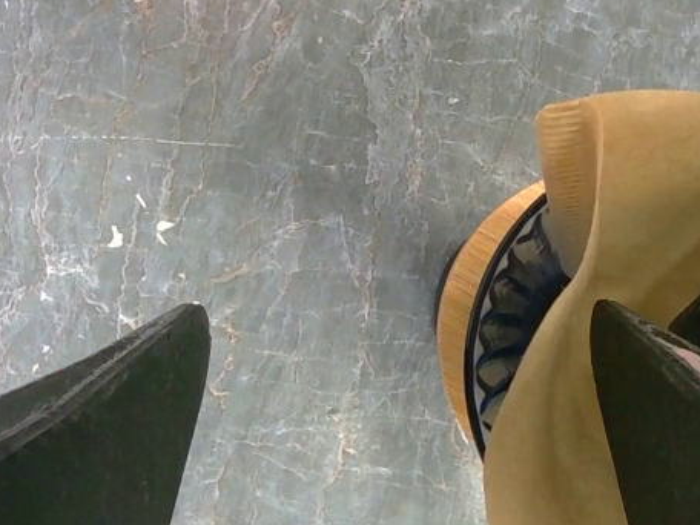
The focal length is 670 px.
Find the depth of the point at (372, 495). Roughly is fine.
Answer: 33 centimetres
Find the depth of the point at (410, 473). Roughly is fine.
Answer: 33 centimetres
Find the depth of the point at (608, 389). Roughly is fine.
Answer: 13 centimetres
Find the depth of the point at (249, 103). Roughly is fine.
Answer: 34 centimetres
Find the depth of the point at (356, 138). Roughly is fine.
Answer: 33 centimetres
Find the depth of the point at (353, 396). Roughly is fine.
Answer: 33 centimetres
